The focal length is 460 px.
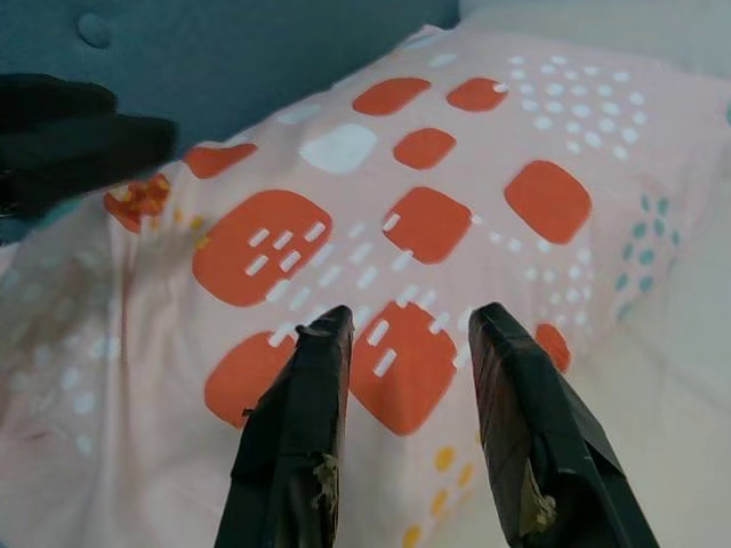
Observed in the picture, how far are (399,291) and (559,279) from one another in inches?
4.25

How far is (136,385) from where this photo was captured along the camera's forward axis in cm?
25.0

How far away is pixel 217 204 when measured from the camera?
0.300 m

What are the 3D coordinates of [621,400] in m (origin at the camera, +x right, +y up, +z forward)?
(0.184, -0.094, 0.332)

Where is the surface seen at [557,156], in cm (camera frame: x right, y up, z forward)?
(13.5, 8.0, 32.7)

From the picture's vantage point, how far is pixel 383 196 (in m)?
0.309

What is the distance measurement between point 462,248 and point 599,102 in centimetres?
18.2

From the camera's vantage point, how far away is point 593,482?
0.201ft

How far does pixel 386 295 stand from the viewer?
0.272m

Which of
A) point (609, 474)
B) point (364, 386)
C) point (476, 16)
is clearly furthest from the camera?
point (476, 16)

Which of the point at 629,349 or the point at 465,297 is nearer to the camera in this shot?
the point at 465,297

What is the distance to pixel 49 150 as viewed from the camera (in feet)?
0.485

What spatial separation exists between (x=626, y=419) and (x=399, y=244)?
0.674ft

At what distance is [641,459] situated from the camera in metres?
0.308

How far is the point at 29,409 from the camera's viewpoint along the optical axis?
0.841ft

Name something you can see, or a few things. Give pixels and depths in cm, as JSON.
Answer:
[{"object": "pillow", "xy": [434, 216], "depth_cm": 29.9}]

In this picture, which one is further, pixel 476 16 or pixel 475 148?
pixel 476 16

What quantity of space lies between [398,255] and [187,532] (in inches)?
7.29
